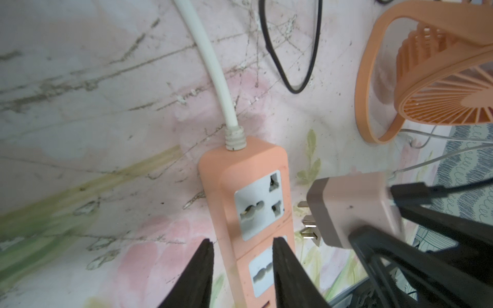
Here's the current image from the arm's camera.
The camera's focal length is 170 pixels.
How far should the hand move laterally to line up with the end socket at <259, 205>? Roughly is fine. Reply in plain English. It's 10 millimeters to the right.
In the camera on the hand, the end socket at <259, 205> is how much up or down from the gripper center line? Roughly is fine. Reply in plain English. Roughly 9 millimeters up.
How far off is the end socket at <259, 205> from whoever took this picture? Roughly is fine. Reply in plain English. About 110 millimeters from the camera.
